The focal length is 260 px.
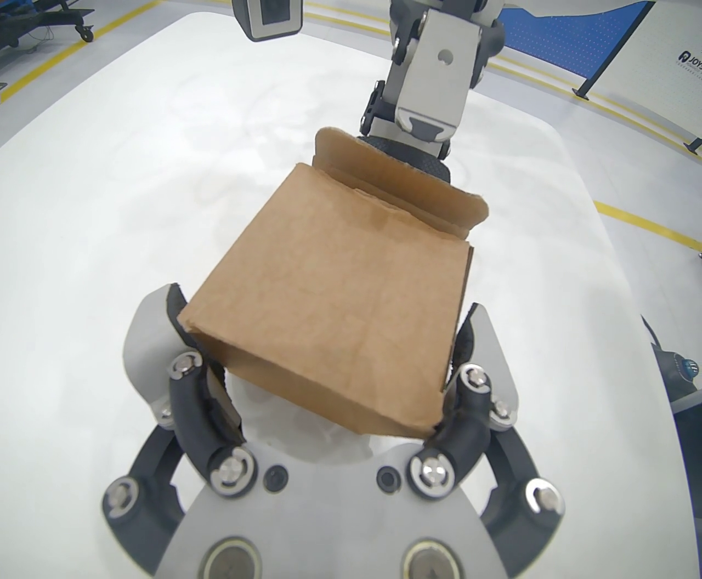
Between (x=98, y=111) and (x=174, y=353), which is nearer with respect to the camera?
(x=174, y=353)

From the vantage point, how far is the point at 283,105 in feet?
0.889

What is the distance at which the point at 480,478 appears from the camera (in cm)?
13.9

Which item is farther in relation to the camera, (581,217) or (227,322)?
(581,217)

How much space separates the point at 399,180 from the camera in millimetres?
105

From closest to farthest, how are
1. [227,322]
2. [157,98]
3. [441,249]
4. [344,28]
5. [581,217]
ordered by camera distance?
[227,322], [441,249], [157,98], [581,217], [344,28]

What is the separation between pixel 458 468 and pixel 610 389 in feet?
0.734

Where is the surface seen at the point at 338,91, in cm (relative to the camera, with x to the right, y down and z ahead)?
(0.4, -24.1, 30.4)

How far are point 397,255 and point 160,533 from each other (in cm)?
10.4

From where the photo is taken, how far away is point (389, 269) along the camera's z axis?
0.097m

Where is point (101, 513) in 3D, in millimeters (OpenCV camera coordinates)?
(-101, 95, 101)

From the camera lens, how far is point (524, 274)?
0.738 feet

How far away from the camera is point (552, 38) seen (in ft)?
6.120

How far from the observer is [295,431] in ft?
0.441

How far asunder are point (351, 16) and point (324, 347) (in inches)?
120.30

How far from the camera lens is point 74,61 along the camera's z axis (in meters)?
1.304

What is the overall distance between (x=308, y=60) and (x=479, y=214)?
368 millimetres

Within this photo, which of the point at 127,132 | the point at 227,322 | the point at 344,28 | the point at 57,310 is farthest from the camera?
the point at 344,28

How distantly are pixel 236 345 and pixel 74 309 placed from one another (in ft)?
0.456

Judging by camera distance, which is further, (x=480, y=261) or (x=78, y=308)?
(x=480, y=261)

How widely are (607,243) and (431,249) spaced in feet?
1.055

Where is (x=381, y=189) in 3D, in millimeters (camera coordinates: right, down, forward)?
(20, -44, 111)

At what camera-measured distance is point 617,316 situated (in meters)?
0.227
